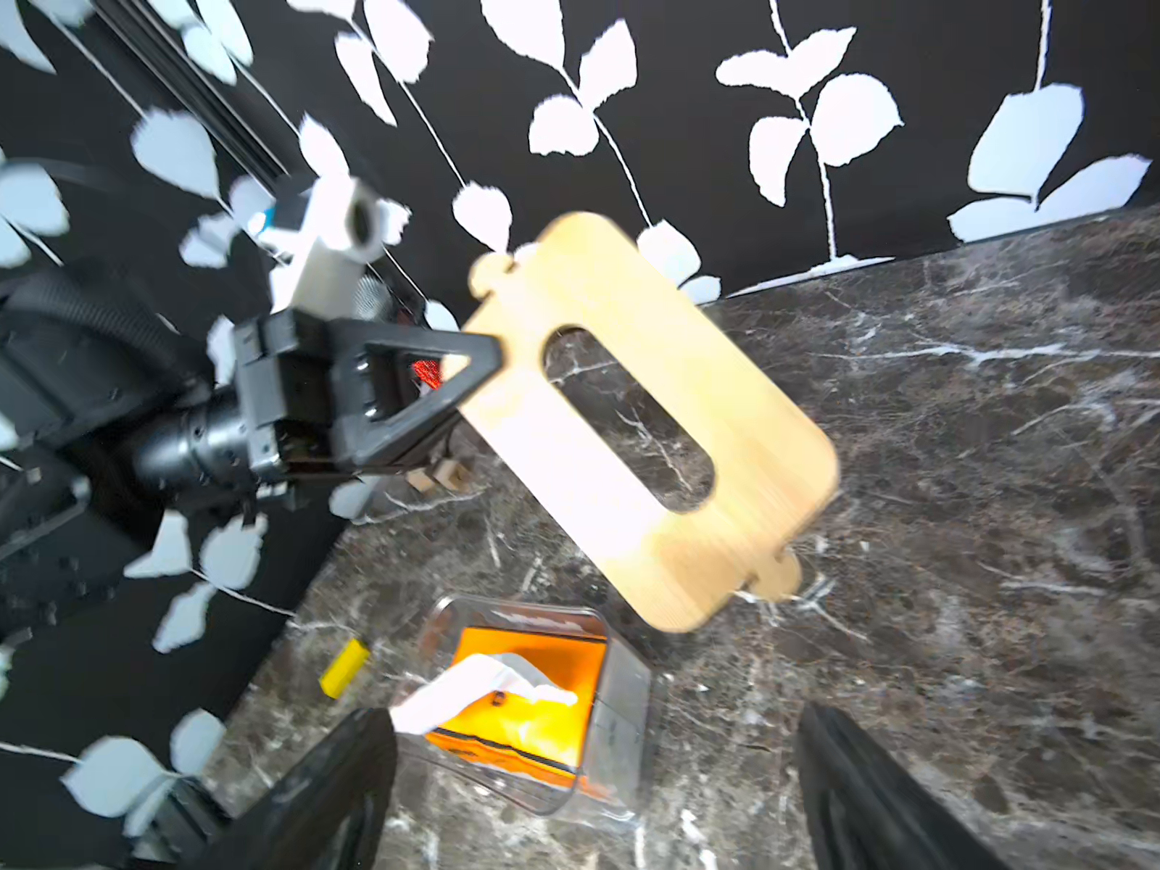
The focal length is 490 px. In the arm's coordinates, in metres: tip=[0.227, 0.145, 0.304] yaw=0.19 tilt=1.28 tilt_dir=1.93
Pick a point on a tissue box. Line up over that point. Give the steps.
Tissue box: at (621, 715)
Where the gripper would land: below the image
Offset right in the image: about -0.119 m
Offset up in the image: about 0.088 m
Image right, in the arm's axes = (cos(yaw), sin(yaw)) = (cos(0.19), sin(0.19)) = (0.982, 0.189)
Image up, in the arm's axes = (-sin(yaw), cos(yaw)) = (-0.189, 0.982)
Move = offset right * image right + offset up * image up = -0.119 * (0.982, 0.189) + 0.088 * (-0.189, 0.982) = (-0.133, 0.064) m
Target = tip + move = (0.227, 0.145) + (-0.133, 0.064) = (0.094, 0.209) m
Length of the move = sqrt((-0.133)^2 + 0.064^2) = 0.148 m
Already lined up (within 0.02 m)? 0.148 >= 0.02, so no
